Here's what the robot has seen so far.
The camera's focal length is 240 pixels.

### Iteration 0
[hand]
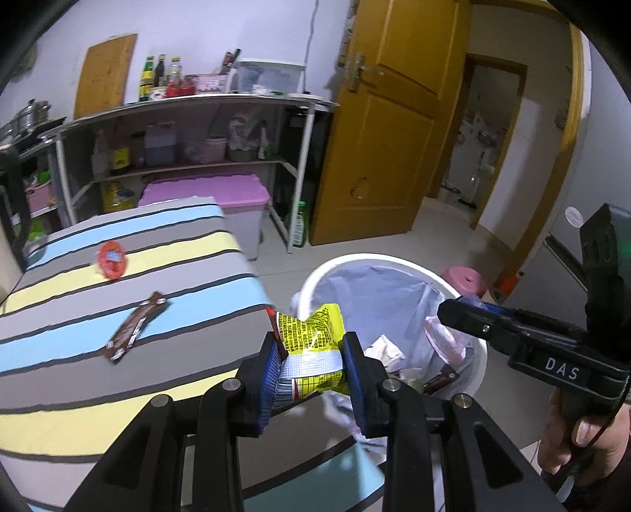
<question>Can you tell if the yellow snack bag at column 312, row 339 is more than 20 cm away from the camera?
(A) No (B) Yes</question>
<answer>(A) No</answer>

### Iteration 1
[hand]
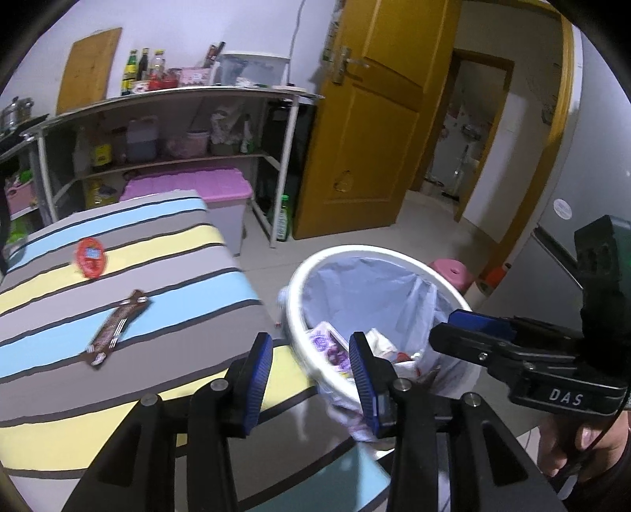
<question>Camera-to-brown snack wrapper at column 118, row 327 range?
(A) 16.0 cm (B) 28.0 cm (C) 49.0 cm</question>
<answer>(A) 16.0 cm</answer>
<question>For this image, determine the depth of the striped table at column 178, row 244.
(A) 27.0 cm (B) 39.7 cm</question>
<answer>(A) 27.0 cm</answer>
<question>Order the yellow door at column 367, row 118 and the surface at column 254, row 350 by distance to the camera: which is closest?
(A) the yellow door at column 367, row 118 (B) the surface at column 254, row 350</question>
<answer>(B) the surface at column 254, row 350</answer>

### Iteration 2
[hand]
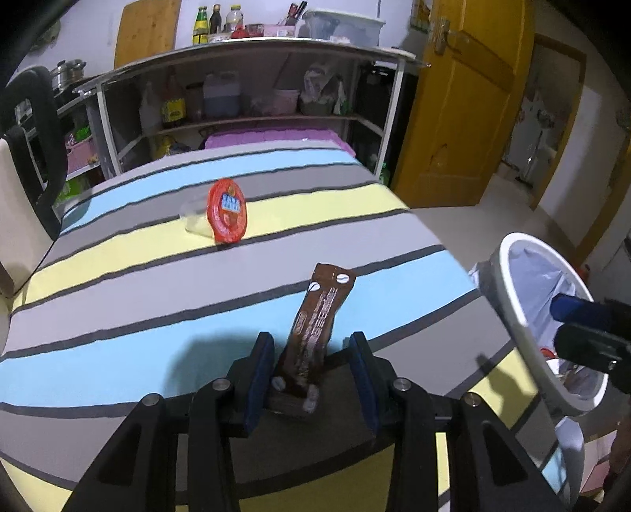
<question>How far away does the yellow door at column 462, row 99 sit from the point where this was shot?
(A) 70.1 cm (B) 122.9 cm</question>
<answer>(A) 70.1 cm</answer>
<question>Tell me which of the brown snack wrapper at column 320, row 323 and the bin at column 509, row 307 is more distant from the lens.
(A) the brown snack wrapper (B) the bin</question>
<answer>(B) the bin</answer>
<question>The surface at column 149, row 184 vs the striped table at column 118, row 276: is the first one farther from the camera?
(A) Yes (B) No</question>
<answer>(A) Yes</answer>
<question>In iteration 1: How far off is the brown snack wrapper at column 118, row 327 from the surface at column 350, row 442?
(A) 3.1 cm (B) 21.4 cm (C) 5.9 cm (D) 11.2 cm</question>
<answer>(B) 21.4 cm</answer>
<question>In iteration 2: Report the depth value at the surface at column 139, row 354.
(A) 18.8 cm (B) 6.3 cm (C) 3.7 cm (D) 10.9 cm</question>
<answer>(D) 10.9 cm</answer>
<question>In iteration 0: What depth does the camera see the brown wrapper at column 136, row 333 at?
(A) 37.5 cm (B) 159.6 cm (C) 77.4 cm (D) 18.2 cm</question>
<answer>(D) 18.2 cm</answer>
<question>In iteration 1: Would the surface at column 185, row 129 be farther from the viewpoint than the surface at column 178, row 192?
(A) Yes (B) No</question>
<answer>(A) Yes</answer>
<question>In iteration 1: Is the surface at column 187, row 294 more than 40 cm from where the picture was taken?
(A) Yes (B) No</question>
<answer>(B) No</answer>
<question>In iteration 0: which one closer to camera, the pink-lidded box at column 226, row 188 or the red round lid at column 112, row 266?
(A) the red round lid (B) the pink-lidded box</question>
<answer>(A) the red round lid</answer>
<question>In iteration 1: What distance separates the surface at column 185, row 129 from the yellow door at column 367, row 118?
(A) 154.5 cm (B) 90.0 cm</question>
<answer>(B) 90.0 cm</answer>
